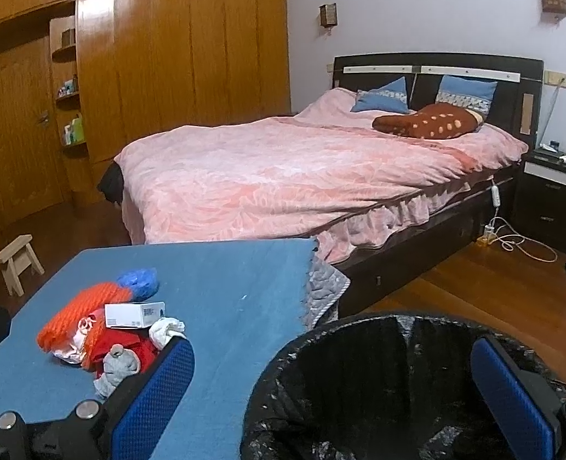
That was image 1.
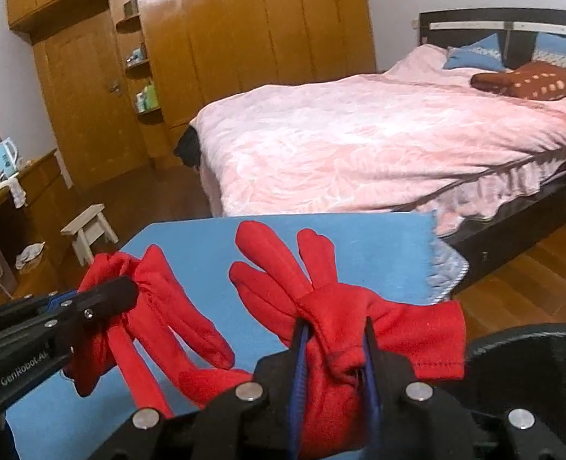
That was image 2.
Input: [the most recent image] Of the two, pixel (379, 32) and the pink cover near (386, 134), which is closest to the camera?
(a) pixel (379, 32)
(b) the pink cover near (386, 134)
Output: b
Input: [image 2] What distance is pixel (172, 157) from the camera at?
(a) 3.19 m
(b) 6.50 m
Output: a
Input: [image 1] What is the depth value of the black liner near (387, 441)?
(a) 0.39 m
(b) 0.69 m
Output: a
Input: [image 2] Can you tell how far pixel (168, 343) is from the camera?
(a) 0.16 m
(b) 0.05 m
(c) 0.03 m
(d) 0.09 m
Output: a
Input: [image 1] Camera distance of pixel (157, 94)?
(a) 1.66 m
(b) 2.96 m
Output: b
